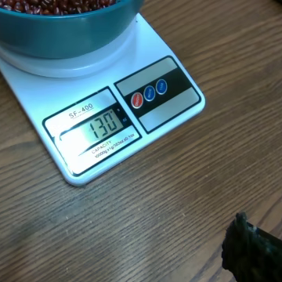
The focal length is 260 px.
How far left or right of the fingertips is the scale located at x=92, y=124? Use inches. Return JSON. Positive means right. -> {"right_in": -0.6}
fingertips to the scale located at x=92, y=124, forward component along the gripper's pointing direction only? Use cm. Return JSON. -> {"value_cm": 13.2}
